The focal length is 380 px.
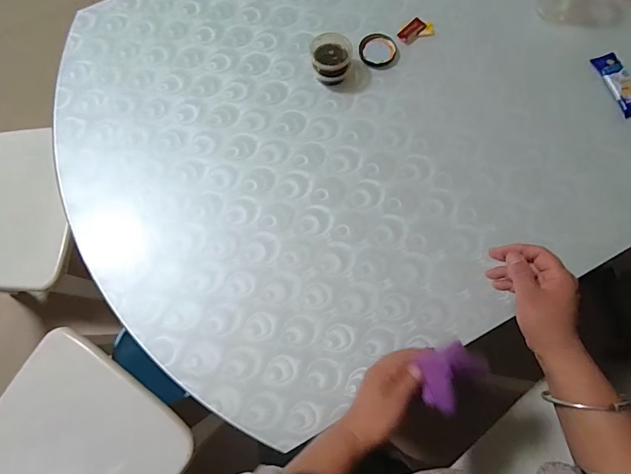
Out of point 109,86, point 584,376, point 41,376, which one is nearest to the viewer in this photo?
point 584,376

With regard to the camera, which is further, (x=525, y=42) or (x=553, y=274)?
(x=525, y=42)

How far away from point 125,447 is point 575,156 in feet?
3.393

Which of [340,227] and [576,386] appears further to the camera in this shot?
[340,227]

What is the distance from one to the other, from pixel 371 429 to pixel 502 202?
40.8cm

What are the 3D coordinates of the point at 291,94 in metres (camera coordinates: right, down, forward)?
(-0.042, -0.249, 0.654)

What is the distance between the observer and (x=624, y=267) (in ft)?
3.474

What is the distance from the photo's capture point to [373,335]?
1.804ft

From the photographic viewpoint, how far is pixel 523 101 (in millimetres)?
649

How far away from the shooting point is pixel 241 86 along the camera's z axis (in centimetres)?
65.5

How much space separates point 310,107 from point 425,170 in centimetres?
22.2

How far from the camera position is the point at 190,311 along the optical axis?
56.2 cm

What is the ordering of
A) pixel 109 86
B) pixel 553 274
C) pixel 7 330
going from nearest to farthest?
pixel 553 274 < pixel 109 86 < pixel 7 330

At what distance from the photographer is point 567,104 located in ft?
2.095

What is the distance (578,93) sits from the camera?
639 mm

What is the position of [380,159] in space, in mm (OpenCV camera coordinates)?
(107, -128, 620)

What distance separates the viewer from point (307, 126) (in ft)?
2.090

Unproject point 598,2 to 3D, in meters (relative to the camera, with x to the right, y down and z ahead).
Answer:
(0.520, -0.431, 0.697)

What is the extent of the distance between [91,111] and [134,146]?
0.108 meters

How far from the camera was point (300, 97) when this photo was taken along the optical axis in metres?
0.652

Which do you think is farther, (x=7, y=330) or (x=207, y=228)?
(x=7, y=330)

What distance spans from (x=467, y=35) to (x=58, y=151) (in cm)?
74.2

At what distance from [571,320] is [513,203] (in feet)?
0.880
